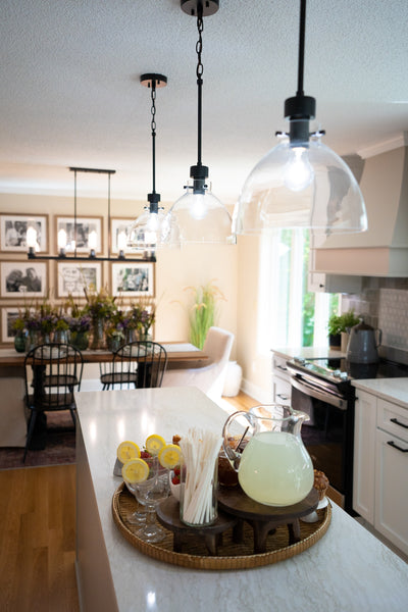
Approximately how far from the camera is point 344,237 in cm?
378

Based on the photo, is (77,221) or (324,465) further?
(77,221)

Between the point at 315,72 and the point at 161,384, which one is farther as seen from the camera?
the point at 161,384

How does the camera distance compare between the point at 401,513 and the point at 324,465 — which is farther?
the point at 324,465

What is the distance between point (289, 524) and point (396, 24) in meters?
1.62

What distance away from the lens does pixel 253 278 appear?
671 cm

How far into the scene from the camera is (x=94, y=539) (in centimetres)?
184

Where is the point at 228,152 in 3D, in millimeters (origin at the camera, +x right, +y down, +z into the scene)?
(185, -1136, 3959)

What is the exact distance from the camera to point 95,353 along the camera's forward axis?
4715 millimetres

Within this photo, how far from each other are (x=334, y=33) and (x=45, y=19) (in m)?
0.99

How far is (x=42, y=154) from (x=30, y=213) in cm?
238

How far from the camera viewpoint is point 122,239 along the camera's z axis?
5.21 metres

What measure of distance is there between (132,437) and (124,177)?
3.61 m

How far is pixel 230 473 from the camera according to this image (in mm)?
1474

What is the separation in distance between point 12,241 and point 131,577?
5747 mm

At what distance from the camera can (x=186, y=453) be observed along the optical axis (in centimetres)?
134

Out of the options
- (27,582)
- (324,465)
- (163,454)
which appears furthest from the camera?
(324,465)

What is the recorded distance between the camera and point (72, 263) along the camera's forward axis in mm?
6605

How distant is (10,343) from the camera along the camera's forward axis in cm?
648

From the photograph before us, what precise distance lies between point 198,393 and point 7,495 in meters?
1.73

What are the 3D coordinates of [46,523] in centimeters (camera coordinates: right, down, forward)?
(-99, 137, 336)

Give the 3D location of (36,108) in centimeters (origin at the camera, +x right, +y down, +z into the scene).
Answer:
(-91, -107, 290)

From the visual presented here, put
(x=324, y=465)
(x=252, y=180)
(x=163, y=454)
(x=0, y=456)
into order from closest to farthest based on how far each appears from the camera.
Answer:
(x=252, y=180) < (x=163, y=454) < (x=324, y=465) < (x=0, y=456)
